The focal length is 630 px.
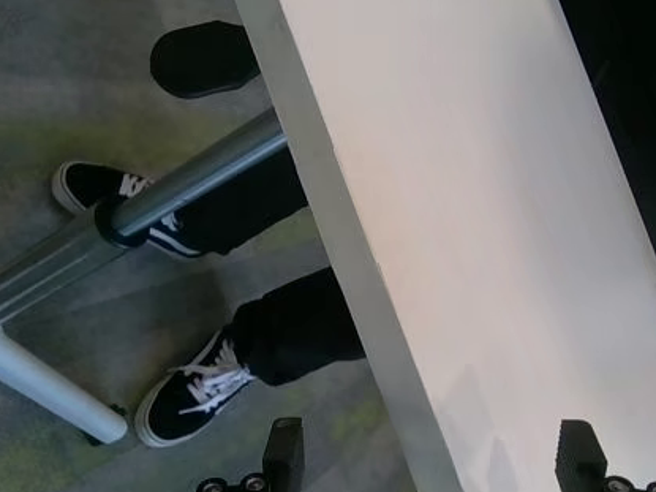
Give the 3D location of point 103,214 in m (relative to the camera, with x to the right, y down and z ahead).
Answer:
(-0.188, -0.026, 0.547)

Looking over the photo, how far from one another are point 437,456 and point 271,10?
14.3 cm

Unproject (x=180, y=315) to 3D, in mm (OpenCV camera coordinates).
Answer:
(-253, 121, 1109)

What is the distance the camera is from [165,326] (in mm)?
1080

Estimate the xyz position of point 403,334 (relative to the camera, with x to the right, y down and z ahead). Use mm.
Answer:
(22, 26, 181)

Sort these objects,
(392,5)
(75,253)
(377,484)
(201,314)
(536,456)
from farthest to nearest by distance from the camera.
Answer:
1. (377,484)
2. (201,314)
3. (75,253)
4. (392,5)
5. (536,456)

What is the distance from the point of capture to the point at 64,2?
3.749 feet

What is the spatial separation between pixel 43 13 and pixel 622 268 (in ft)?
3.456

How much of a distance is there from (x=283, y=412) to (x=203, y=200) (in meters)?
0.462

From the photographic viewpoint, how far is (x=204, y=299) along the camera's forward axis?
1161mm

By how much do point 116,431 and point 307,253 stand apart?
0.644 m

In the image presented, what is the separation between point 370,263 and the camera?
184mm

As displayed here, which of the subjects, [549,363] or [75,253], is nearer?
[549,363]

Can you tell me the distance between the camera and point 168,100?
1252 millimetres

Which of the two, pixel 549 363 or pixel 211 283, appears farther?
pixel 211 283

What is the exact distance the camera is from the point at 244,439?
3.683 feet

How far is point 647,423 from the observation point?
33.4cm

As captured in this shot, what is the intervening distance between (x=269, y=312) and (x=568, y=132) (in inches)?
26.78

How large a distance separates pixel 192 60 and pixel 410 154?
0.407ft

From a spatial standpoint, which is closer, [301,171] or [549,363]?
[301,171]

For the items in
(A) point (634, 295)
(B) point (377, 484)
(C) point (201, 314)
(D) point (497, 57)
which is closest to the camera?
(D) point (497, 57)

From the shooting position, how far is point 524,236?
0.917ft

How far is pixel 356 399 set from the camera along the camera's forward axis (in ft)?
4.532
